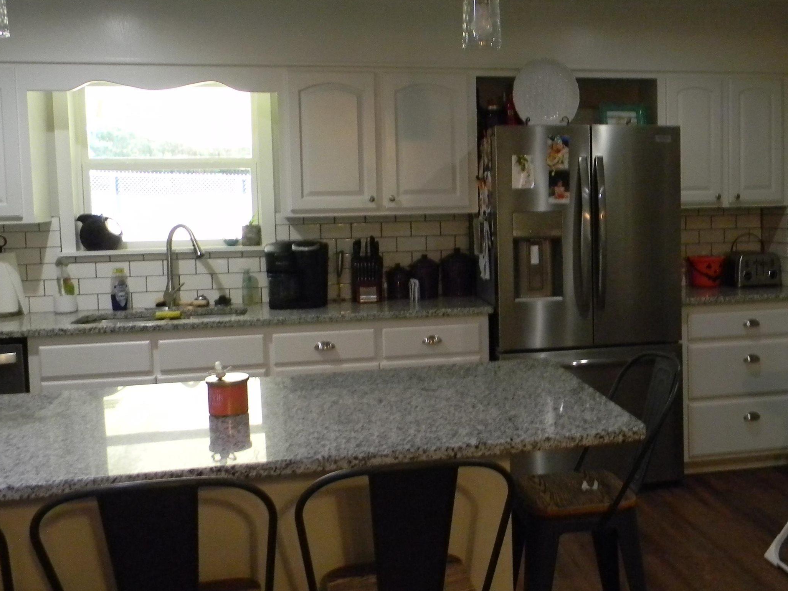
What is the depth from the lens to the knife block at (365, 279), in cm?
484.3
